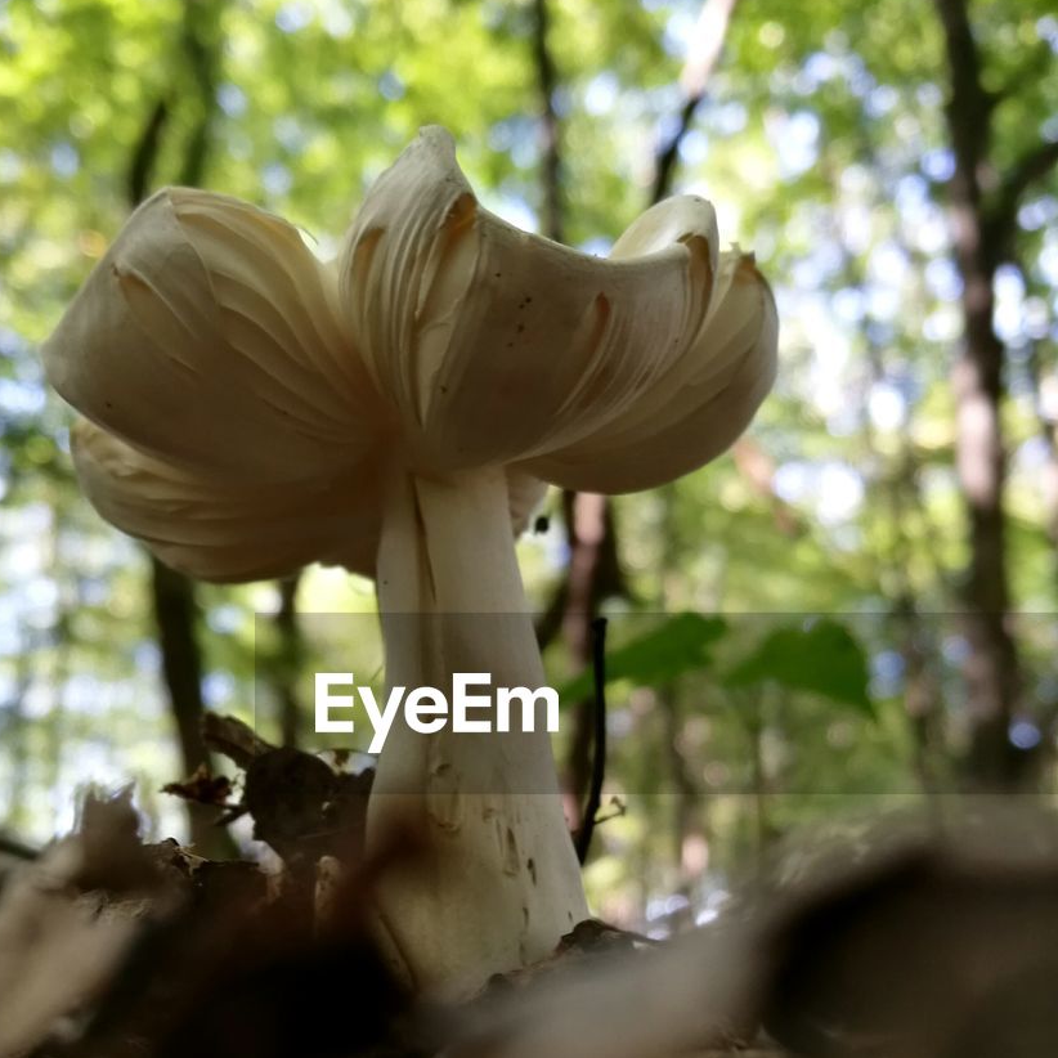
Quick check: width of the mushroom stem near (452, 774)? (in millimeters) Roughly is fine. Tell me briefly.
The mushroom stem near (452, 774): about 20 millimetres.
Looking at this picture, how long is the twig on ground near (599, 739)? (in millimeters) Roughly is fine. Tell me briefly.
Roughly 32 millimetres.
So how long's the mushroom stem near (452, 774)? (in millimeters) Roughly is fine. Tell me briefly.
Probably 62 millimetres.
